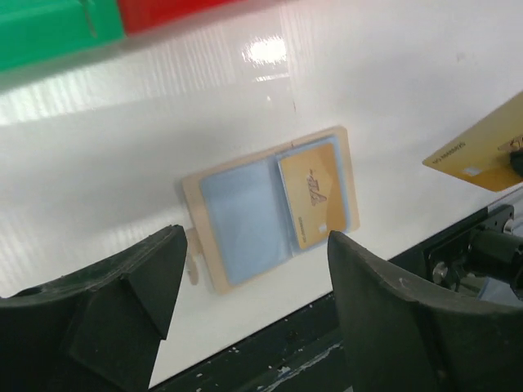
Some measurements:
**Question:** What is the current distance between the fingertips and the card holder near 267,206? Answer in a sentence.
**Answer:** The Euclidean distance from the gripper fingertips to the card holder near 267,206 is 4.8 inches.

